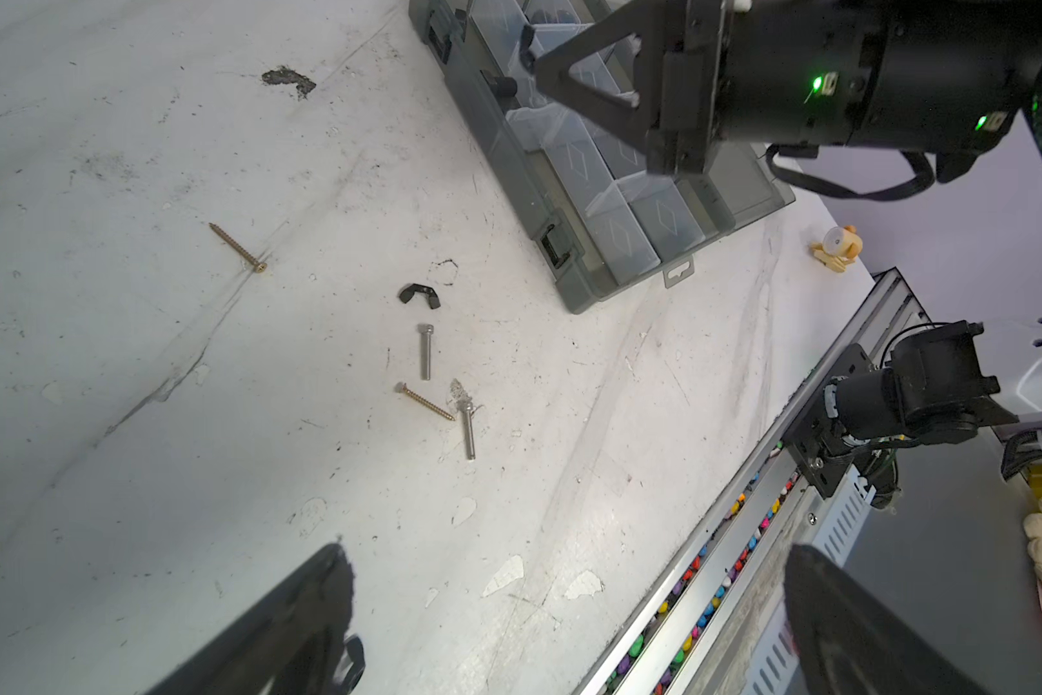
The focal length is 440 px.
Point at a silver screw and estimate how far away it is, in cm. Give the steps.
Pixel: (427, 327)
Edge pixels: (426, 324), (426, 380)
Size in pixels = 380 − 324 = 56 px
Physical size ≈ 3.6 cm
Distance from the camera = focal length × physical size / size in pixels = 440 × 3.6 / 56 = 28.3 cm
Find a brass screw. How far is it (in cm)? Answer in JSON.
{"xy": [260, 266], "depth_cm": 26.7}
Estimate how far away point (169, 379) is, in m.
0.231
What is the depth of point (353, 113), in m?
0.331
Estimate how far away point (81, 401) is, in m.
0.213
